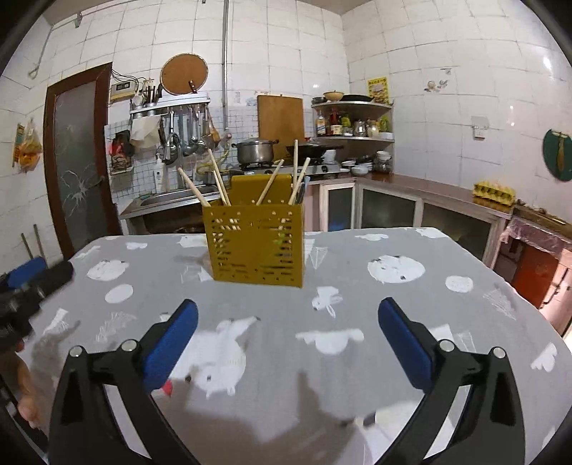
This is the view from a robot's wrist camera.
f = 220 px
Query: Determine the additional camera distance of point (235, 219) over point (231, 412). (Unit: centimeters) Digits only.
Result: 17.1
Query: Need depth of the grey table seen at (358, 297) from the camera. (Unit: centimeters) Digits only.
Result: 30.3
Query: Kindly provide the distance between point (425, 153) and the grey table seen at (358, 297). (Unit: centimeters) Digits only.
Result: 176.5
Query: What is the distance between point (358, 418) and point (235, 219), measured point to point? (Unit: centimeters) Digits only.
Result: 29.6
